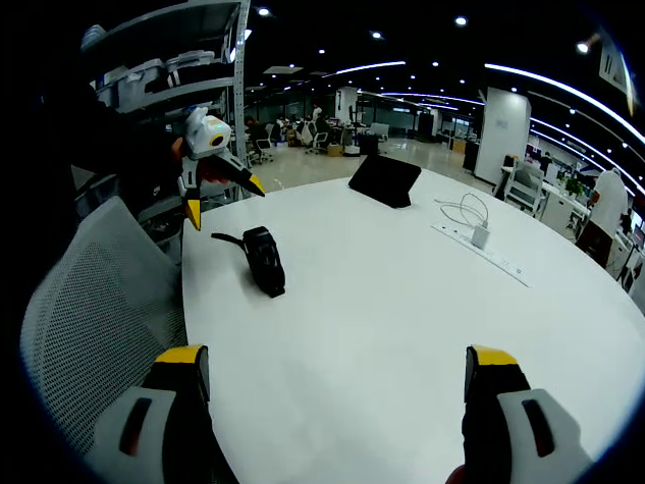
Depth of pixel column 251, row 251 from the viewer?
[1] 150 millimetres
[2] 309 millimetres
[2]
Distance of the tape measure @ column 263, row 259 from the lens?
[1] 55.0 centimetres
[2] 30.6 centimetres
[2]
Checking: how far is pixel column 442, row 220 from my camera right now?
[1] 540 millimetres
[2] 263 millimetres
[1]
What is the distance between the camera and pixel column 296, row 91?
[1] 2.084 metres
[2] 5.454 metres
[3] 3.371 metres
[2]
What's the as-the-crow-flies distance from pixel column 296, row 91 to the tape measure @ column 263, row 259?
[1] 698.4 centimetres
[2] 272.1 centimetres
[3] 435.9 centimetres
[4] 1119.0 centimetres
[1]
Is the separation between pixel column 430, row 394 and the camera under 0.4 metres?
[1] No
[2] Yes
[2]
